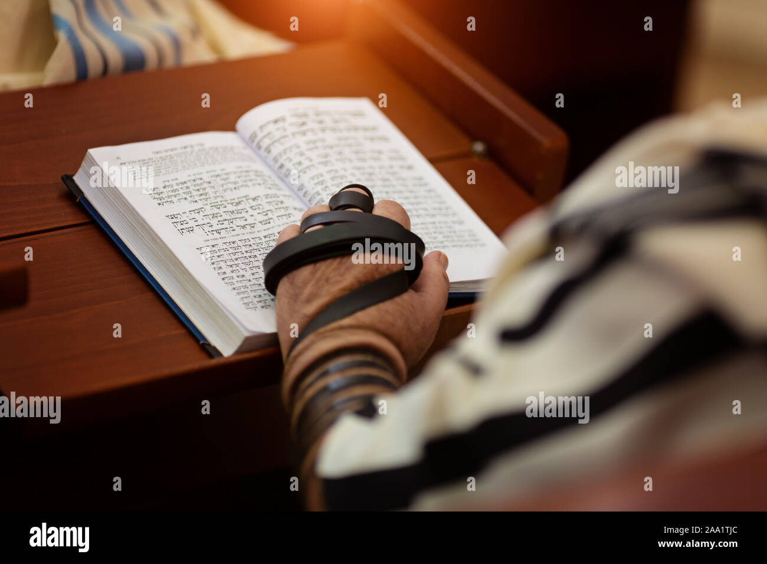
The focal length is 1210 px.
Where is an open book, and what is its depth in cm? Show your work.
Pixel: (261, 193)
Edges: (99, 221), (452, 190)
Apparent span = √((452 - 99)² + (221 - 190)²) = 354 px
Real span ≈ 26.0 cm
Depth = focal length × real span / apparent span = 1210 × 26.0 / 354 = 88.9 cm
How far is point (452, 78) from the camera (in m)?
1.073
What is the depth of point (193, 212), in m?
0.853
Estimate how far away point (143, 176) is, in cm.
87.4
